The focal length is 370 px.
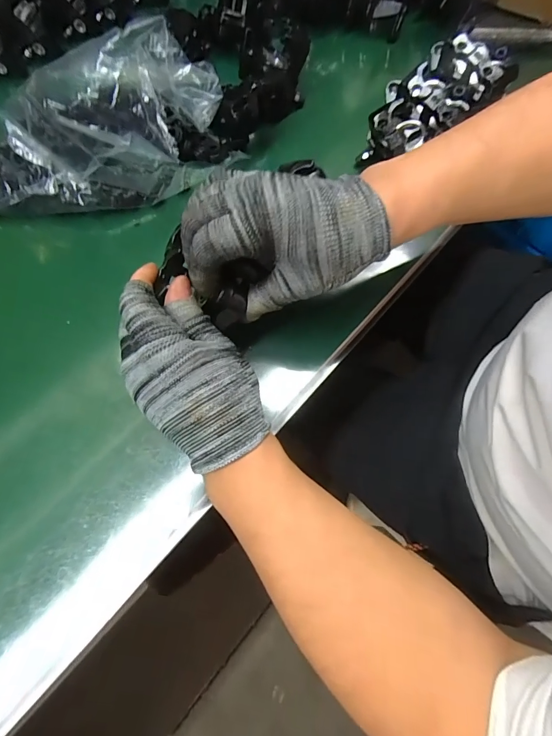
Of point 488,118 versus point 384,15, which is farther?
point 384,15

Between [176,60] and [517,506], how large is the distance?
1.599ft

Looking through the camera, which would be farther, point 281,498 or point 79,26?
point 79,26

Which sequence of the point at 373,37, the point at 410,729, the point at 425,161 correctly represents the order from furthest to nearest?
the point at 373,37
the point at 425,161
the point at 410,729

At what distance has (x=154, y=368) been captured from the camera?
217 millimetres

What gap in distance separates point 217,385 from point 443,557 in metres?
0.351

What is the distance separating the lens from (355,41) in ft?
1.607

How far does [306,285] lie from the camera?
246 millimetres

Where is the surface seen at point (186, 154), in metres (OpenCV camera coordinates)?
(-0.099, -0.233, 0.381)

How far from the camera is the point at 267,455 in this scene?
0.240m

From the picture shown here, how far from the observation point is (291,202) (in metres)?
0.213

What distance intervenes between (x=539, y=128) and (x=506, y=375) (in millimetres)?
175

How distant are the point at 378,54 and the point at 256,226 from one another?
496 millimetres

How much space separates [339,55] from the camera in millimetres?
509

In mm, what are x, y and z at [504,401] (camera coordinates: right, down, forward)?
(178, 25, 311)

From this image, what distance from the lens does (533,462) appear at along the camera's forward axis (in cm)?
28.5

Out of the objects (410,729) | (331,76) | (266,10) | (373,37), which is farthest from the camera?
(331,76)

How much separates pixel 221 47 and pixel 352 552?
23.47 inches

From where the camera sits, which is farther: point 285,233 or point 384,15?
point 384,15

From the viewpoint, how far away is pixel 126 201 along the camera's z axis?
13.90 inches

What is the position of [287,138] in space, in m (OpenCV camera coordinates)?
(0.019, -0.427, 0.658)

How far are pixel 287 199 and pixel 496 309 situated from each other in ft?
1.285

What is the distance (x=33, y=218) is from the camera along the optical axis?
35.7 centimetres
